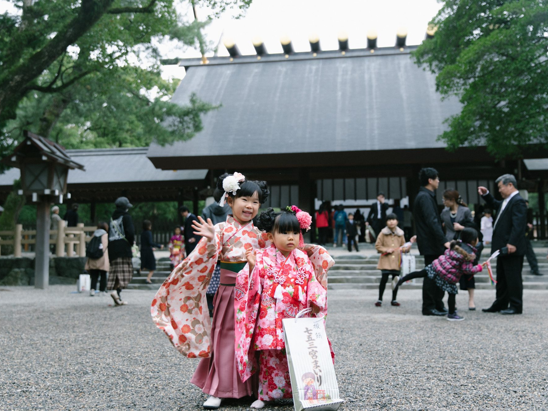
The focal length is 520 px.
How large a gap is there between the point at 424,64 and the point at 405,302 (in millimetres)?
13889

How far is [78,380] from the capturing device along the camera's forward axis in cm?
344

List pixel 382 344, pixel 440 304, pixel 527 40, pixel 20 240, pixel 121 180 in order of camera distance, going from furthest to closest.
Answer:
pixel 121 180, pixel 20 240, pixel 527 40, pixel 440 304, pixel 382 344

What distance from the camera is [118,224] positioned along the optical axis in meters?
7.22

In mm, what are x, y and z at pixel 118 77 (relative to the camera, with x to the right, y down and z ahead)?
(-3564, -2936, 11846)

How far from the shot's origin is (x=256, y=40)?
21319 millimetres

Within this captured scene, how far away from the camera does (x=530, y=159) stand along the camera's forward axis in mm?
16740

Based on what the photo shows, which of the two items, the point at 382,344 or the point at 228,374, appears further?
the point at 382,344

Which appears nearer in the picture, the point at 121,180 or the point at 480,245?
the point at 480,245

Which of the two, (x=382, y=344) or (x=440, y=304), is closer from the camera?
(x=382, y=344)

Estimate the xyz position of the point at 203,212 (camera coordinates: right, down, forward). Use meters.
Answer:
(-0.88, 0.09, 6.51)

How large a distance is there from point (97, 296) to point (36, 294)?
1.44 metres

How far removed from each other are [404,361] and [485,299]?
521cm

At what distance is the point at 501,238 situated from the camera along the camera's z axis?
6.50m

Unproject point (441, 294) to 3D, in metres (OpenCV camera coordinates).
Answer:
(2.13, 1.13, 6.65)

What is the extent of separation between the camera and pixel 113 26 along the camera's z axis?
1037 centimetres

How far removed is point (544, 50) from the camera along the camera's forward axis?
1059cm

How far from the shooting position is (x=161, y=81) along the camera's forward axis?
2212cm

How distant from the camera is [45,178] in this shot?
1078 centimetres

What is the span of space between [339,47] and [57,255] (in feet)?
46.4

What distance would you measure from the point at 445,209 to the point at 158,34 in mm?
7894

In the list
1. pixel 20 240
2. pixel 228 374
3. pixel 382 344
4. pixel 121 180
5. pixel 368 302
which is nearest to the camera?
pixel 228 374

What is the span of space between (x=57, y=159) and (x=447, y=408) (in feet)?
32.0
